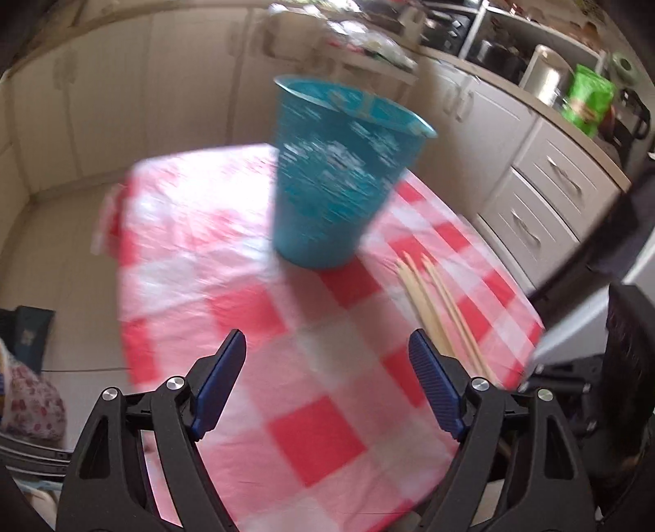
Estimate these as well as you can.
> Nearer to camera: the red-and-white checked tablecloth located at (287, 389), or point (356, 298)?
the red-and-white checked tablecloth located at (287, 389)
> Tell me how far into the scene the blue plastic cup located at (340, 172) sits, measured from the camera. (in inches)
6.4 inches
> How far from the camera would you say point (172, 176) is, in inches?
11.4 inches
